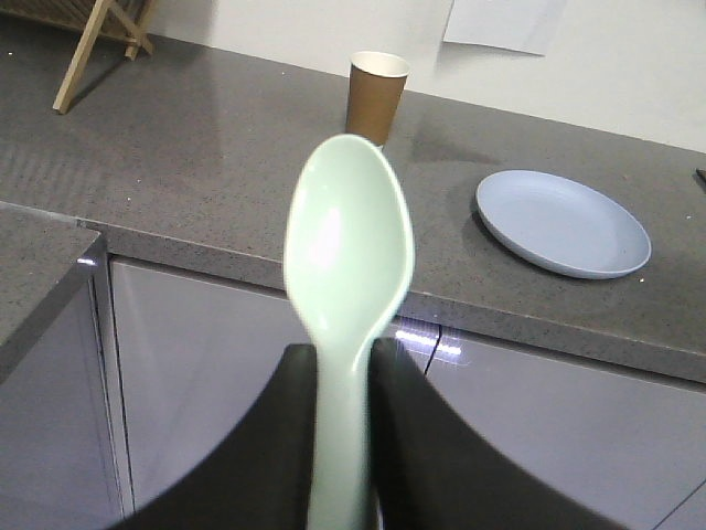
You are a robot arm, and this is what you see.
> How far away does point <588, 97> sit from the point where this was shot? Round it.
41 inches
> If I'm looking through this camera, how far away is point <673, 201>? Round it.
34 inches
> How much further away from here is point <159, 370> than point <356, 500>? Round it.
25 inches
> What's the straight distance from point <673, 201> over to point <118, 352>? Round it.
34 inches
